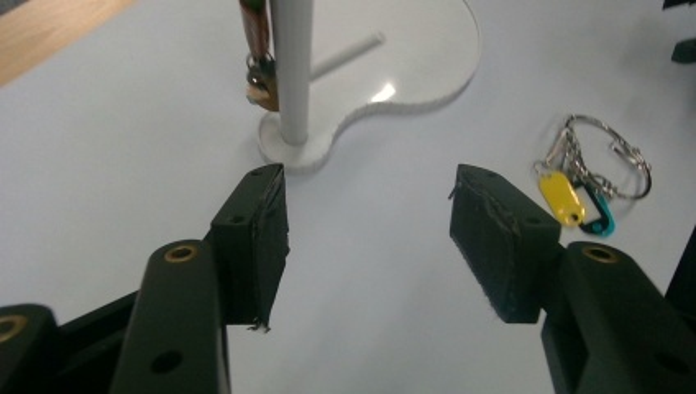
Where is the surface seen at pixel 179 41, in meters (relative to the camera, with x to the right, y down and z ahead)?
(-0.143, -0.132, 0.302)

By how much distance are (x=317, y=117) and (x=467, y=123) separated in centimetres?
13.3

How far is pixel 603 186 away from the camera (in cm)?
29.8

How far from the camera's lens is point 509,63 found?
345 mm

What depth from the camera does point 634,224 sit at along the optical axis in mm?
307

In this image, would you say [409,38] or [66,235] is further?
[409,38]

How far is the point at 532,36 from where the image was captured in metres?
0.36

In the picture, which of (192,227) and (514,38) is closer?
(192,227)

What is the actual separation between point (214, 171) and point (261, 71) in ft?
0.31

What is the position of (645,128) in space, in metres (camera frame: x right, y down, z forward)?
(0.292, -0.066, 0.343)

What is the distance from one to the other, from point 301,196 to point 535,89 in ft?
0.81

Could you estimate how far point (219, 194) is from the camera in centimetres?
26.6

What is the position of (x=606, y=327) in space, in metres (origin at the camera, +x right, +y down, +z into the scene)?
(0.041, 0.021, 0.056)

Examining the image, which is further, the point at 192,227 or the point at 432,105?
the point at 432,105

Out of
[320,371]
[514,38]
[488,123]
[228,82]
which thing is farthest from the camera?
[514,38]

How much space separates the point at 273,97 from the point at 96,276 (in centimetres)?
16.9

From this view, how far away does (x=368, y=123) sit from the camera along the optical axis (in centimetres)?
30.1

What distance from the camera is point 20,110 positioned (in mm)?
265

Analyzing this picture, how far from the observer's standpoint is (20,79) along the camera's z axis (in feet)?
0.90

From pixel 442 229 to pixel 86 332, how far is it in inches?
9.78

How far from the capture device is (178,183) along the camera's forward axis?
264 mm

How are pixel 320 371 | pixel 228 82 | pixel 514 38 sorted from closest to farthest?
pixel 320 371, pixel 228 82, pixel 514 38

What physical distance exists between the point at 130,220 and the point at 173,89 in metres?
0.11
